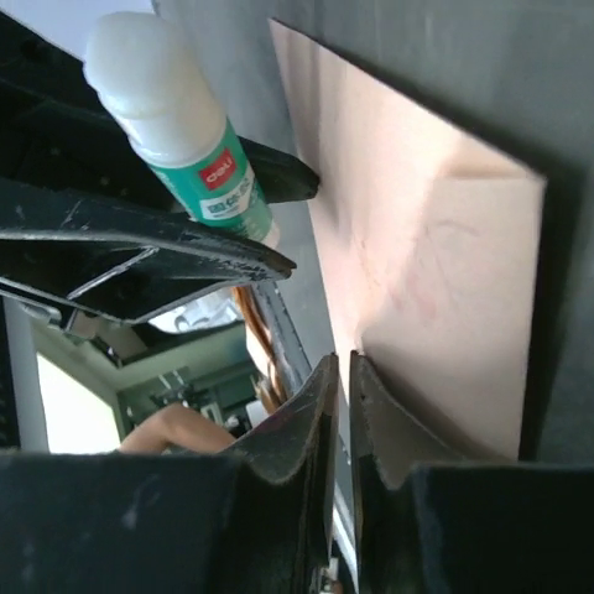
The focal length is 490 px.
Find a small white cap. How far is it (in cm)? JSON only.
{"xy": [146, 77], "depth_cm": 7.7}
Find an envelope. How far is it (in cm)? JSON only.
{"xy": [426, 215], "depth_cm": 7.7}
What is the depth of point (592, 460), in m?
0.060
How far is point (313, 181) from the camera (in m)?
0.134
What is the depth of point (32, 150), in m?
0.149
